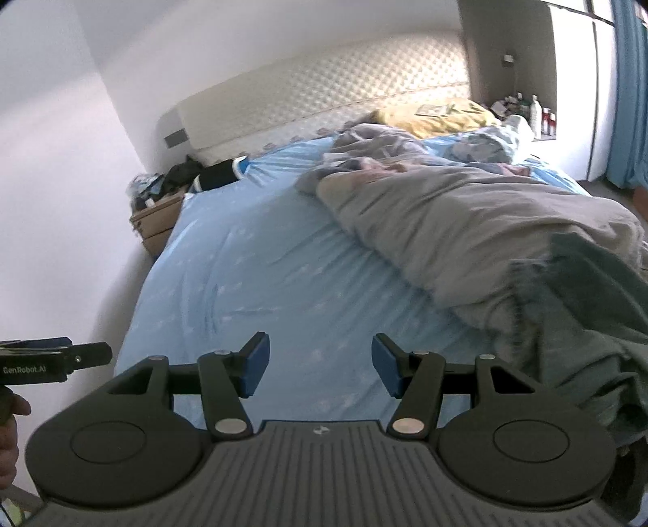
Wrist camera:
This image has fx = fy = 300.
The surface at 210,277 vs the surface at 274,220: is the first one nearer the camera? Yes or no?

yes

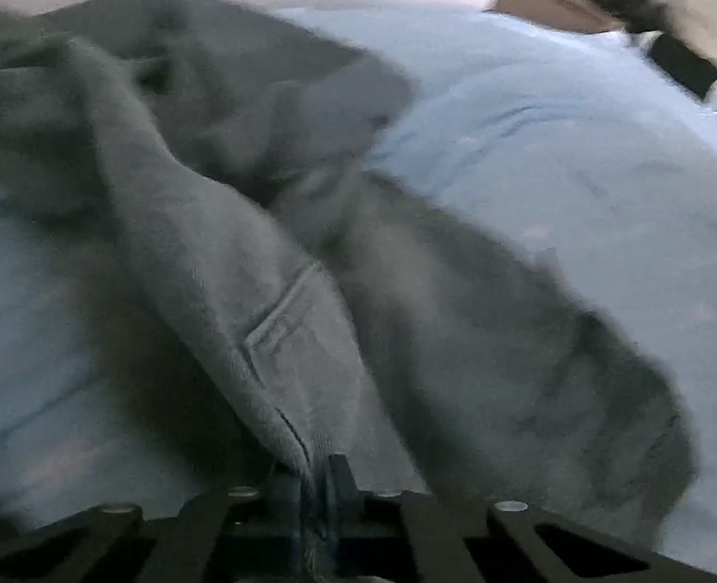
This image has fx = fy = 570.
The surface at 474,289 vs the surface at 451,186: is the first one nearer the camera? Yes or no?

yes

